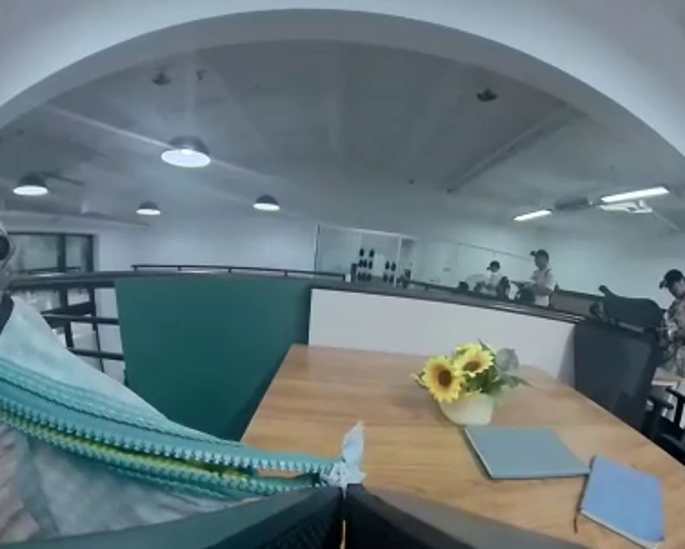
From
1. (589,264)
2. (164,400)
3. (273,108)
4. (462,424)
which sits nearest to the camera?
(462,424)

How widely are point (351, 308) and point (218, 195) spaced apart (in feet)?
18.33

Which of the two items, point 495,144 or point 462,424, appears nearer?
point 462,424

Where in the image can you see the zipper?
(128, 424)

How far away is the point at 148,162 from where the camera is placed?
165.41 inches

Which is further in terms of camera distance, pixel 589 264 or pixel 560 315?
pixel 589 264

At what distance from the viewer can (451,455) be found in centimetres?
37.9

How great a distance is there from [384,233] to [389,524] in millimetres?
5580

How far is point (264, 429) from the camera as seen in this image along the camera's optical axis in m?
0.42

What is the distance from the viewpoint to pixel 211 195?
5512 millimetres

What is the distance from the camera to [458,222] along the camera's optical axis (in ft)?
18.51

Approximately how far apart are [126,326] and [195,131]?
13.000 feet

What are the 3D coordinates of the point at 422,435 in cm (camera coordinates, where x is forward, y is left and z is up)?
(43.9, -15.3, -29.3)

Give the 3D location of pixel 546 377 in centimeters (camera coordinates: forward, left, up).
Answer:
(82.0, -75.6, -33.6)

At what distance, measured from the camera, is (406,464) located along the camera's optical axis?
13.94 inches

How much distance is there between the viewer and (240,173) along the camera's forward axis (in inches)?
195.56

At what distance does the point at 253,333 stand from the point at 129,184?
5.48 meters

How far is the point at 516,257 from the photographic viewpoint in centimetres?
570.2
